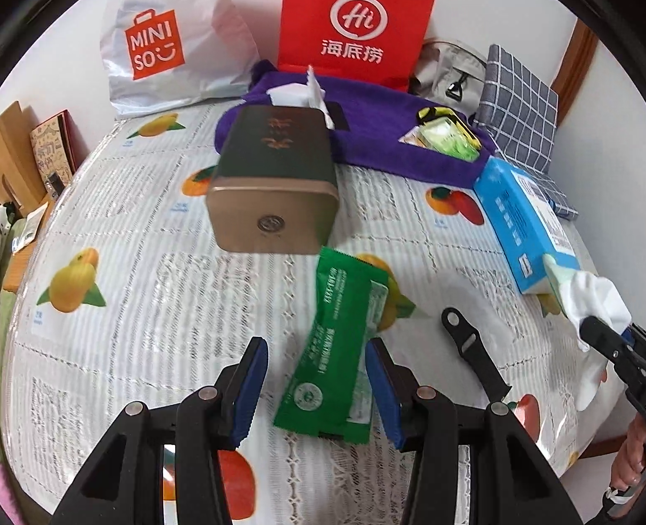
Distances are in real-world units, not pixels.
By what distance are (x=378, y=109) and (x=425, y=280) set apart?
1.009ft

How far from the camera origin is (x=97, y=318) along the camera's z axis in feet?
0.43

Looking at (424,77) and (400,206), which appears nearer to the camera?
(400,206)

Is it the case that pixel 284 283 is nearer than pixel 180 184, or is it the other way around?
pixel 284 283

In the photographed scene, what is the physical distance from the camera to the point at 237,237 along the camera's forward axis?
6.64 inches

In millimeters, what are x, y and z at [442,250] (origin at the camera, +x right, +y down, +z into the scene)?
(110, -12, 220)

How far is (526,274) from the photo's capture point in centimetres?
20.2

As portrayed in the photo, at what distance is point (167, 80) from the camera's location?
238mm

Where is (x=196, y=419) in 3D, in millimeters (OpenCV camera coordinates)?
(-37, 46, 59)

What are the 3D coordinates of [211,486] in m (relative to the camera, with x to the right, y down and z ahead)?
(-0.025, 0.050, 0.038)

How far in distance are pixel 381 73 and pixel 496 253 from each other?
333 millimetres

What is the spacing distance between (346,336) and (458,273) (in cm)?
12.6

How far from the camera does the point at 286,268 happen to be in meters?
0.18

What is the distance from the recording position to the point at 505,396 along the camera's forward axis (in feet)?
0.50

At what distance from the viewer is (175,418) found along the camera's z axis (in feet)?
0.21

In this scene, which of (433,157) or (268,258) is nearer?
(268,258)

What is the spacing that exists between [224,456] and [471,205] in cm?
33.9

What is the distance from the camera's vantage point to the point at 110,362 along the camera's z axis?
0.12 m

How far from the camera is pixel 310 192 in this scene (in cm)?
14.3

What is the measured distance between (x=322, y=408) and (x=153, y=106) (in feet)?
1.45

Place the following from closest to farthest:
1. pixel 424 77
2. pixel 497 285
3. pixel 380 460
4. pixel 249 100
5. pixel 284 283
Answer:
1. pixel 380 460
2. pixel 284 283
3. pixel 497 285
4. pixel 249 100
5. pixel 424 77

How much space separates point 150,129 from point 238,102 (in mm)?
136

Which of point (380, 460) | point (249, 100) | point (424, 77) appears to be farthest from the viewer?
point (424, 77)
